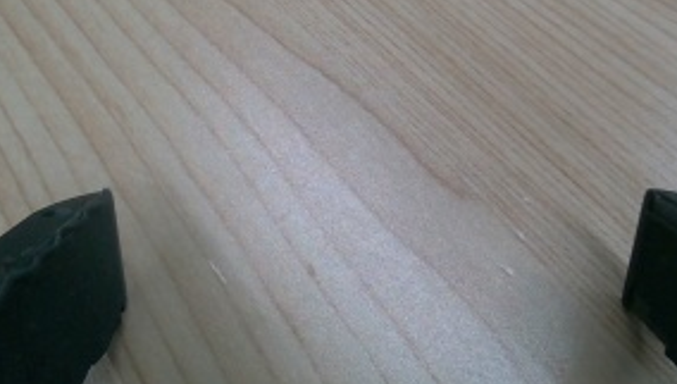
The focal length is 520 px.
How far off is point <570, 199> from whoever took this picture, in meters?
0.105 meters
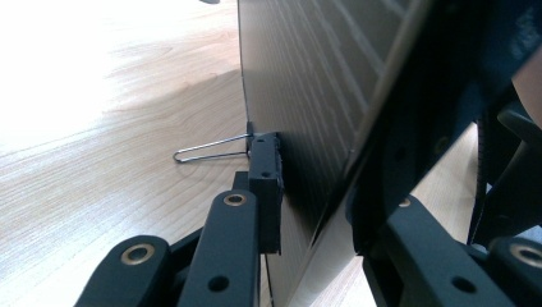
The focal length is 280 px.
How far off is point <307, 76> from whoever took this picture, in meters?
0.077 meters
